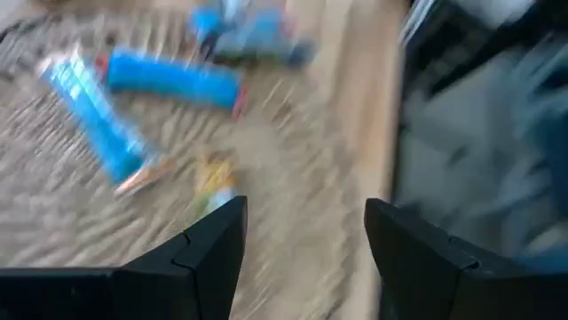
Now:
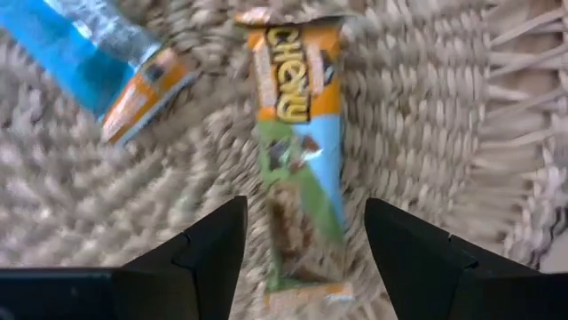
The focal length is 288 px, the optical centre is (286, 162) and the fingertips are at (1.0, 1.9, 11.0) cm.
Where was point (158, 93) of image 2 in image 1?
[148, 179]
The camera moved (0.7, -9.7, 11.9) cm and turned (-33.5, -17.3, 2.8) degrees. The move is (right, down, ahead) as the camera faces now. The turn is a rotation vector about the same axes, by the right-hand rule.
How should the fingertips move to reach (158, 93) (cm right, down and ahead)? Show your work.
Match in image 1: (148, 179)
Lens distortion: small
Without the rotation = (148, 179) rotated by (33.5, 17.3, -2.8) degrees = (231, 7)
Disparity in y = 7 − 93 = -86 px
Pixels from centre = 7 − 162 = -155 px
Depth = (focal length × move down − pixels from centre × move ahead) ÷ disparity = (288 × (-9.7) − (-155) × 11.9) ÷ (-86) = (-2793.6 − (-1844.5)) ÷ (-86) = -949.1 ÷ (-86) = 11.0 cm
Right of the camera = (x − centre x) × depth ÷ focal length = (158 − 286) × 11.0 ÷ 288 = -4.9 cm
Down from the camera = (y − centre y) × depth ÷ focal length = (93 − 162) × 11.0 ÷ 288 = -2.6 cm
From the fingertips = (right, down, depth) − fingertips = (-4.9, -2.6, 11.0) − (1.0, 1.9, 11.0) = (-5.9, -4.5, 0.0) cm
If I closed now, would that point be between the fingertips? no
